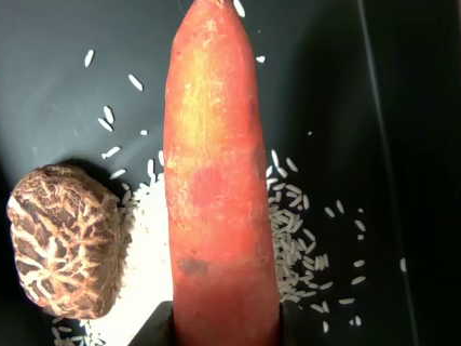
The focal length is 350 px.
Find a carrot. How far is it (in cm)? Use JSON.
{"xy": [221, 248], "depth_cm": 7.9}
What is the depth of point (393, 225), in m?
0.154
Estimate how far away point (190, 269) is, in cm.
8.1
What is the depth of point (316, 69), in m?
0.139
